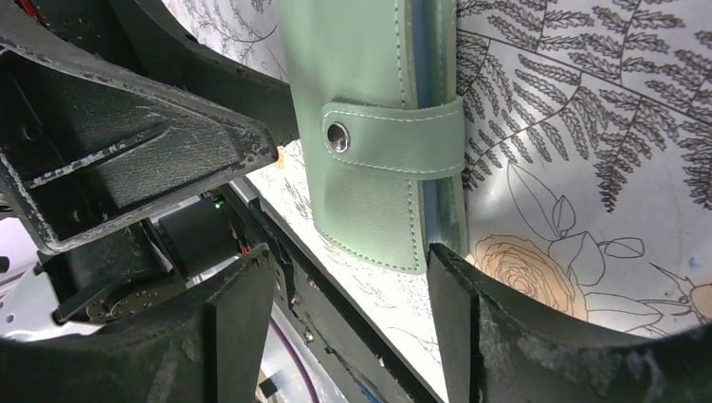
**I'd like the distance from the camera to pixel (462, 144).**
Estimated at 4.8 inches.

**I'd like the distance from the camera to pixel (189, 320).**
Estimated at 3.1 inches.

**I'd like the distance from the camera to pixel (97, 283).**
Estimated at 11.8 inches.

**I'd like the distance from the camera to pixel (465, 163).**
Estimated at 5.0 inches.

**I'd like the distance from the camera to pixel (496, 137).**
Estimated at 4.6 inches.

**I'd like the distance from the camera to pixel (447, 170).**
Estimated at 4.8 inches.

